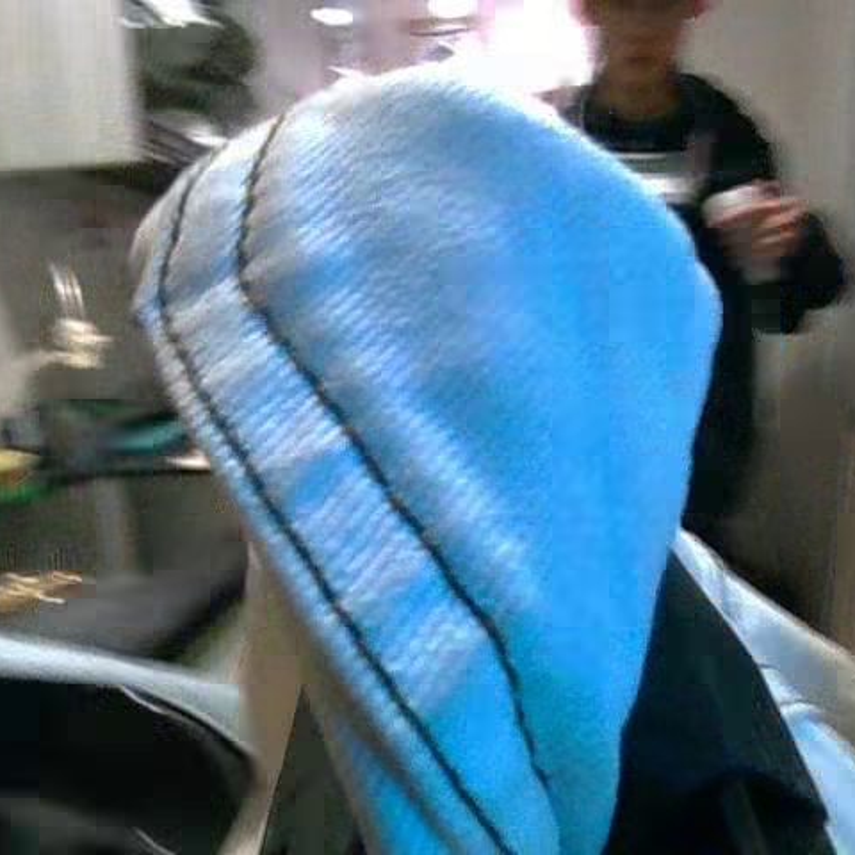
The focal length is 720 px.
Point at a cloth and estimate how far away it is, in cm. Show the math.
Position in the image: (431, 339)
Edges: (332, 89), (619, 747)
Size in the image = sqrt((619 - 332)**2 + (747 - 89)**2) = 718 px
Physical size ~ 6.4 cm
Distance from the camera = focal length * physical size / size in the image = 720 * 6.4 / 718 = 6.4 cm
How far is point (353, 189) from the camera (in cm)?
6.4
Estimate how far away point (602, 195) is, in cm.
6.6
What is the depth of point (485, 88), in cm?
6.3
